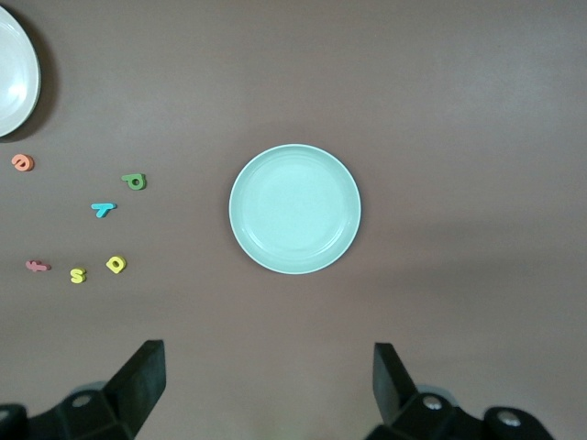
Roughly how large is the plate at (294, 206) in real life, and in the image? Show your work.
Real size ≈ 19.9 cm
Edges: (229, 209), (360, 209)
Size in pixels = 360 - 229 = 131 px
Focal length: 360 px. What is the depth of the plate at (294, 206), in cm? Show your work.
Distance = focal length · real size / size in pixels = 360 · 19.9 / 131 = 54.7 cm
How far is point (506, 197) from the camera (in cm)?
55.2
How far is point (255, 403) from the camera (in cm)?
62.4
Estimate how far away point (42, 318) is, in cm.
59.9
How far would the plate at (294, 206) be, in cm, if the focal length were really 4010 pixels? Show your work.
Distance = focal length · real size / size in pixels = 4010 · 19.9 / 131 = 609.2 cm
